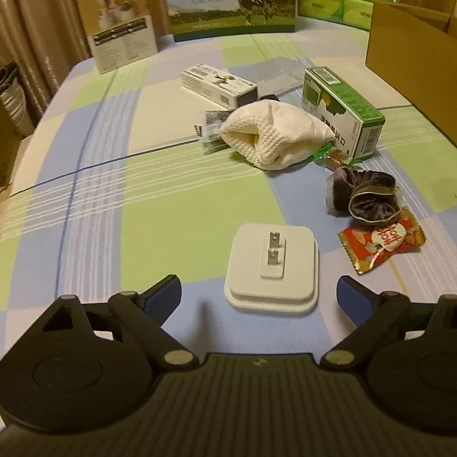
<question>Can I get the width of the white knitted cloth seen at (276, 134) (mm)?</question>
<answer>79 millimetres</answer>
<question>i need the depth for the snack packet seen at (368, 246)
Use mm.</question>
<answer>203 millimetres</answer>
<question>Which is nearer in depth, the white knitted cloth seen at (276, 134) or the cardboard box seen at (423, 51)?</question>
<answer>The white knitted cloth</answer>
